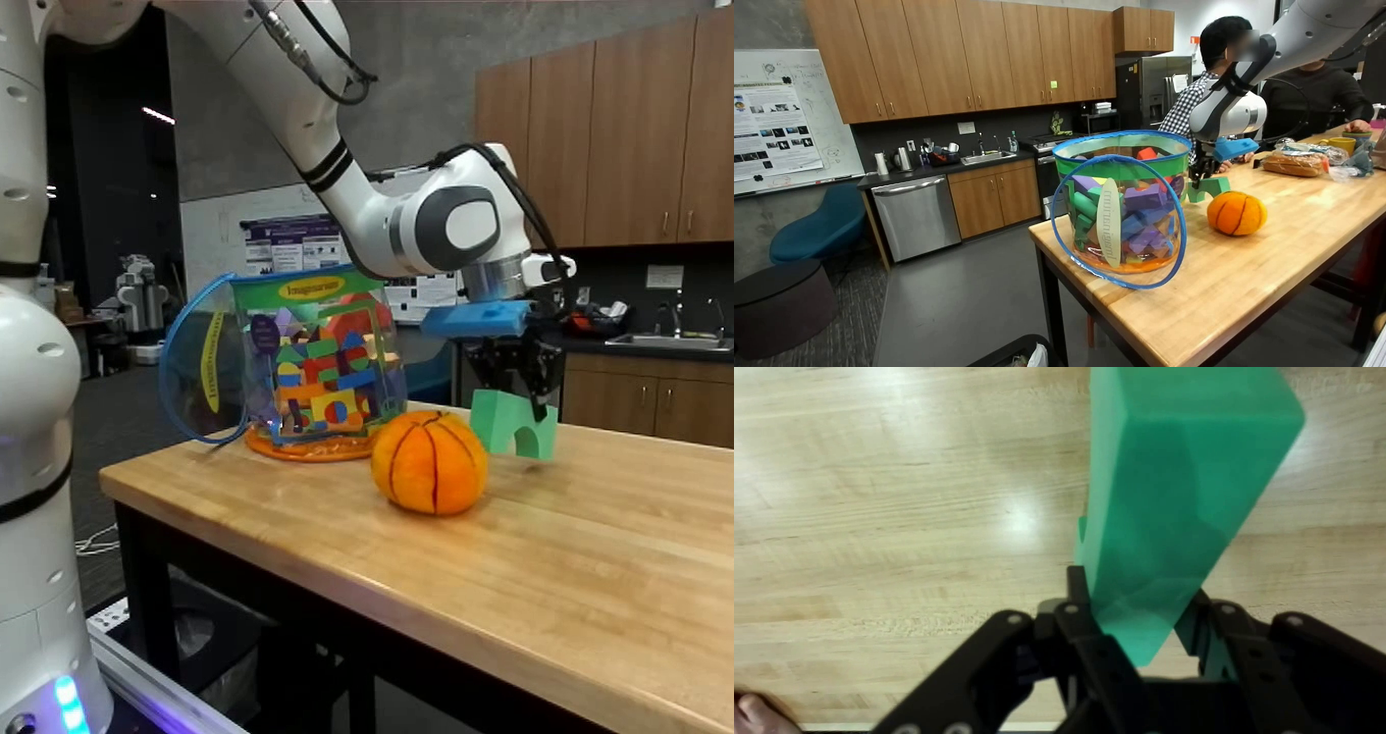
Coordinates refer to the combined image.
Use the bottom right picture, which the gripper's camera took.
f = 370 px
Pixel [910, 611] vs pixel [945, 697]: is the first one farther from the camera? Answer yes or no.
yes

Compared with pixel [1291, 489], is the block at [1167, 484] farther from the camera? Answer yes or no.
no

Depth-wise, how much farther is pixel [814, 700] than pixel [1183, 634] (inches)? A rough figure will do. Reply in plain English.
Along the optical axis, pixel [814, 700] is offset behind pixel [1183, 634] by 9 inches.

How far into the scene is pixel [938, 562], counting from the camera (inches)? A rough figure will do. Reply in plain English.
Pixel [938, 562] appears at a camera distance of 10 inches.

